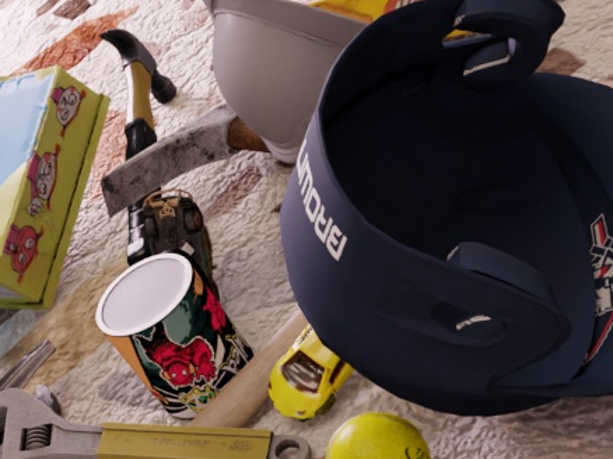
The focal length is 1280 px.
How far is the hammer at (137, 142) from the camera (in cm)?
120.3
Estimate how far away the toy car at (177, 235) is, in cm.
105.3
